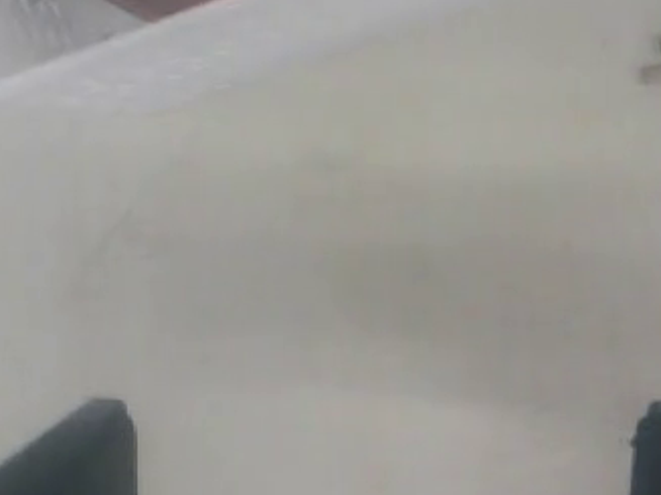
In terms of distance to the camera, which is greater: the surface at (x=100, y=475) or the surface at (x=538, y=194)? Reply in plain English. Answer: Checking the surface at (x=100, y=475) against the surface at (x=538, y=194), the farther from the camera turns out to be the surface at (x=538, y=194).
How far off is the surface at (x=17, y=243) from whoever took this picture? Reply in plain English. Answer: The surface at (x=17, y=243) lies at roughly 0.306 m from the camera.
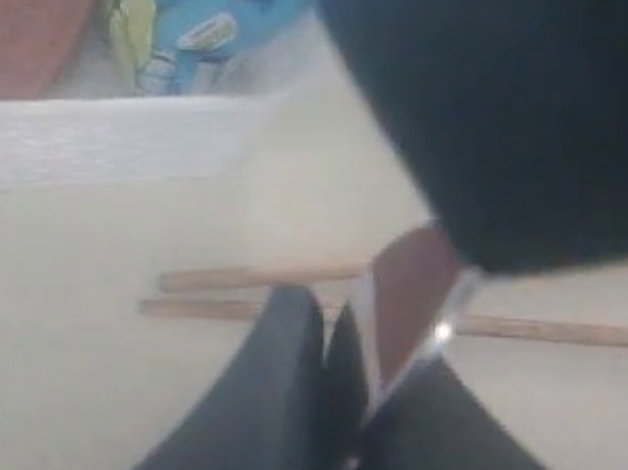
In terms of distance to the camera, which is greater: the surface at (x=19, y=377) or the surface at (x=278, y=437)? Reply in plain English. Answer: Checking the surface at (x=19, y=377) against the surface at (x=278, y=437), the farther from the camera turns out to be the surface at (x=19, y=377).
How far off is the surface at (x=17, y=309) from whoever took this picture? Reply in plain English. Answer: The surface at (x=17, y=309) lies at roughly 0.310 m from the camera.
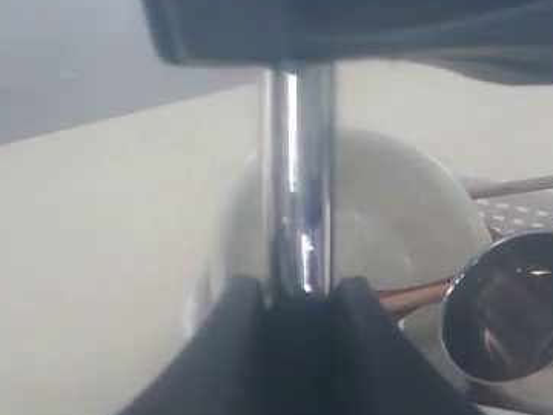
In terms of distance to the camera, which is greater: the surface at (x=83, y=180) or the surface at (x=48, y=120)? Reply in plain English. Answer: Checking the surface at (x=83, y=180) against the surface at (x=48, y=120), the farther from the camera turns out to be the surface at (x=48, y=120).
How far off is the surface at (x=79, y=411) from whoever took this picture? Reply in plain English. Answer: The surface at (x=79, y=411) lies at roughly 0.374 m from the camera.
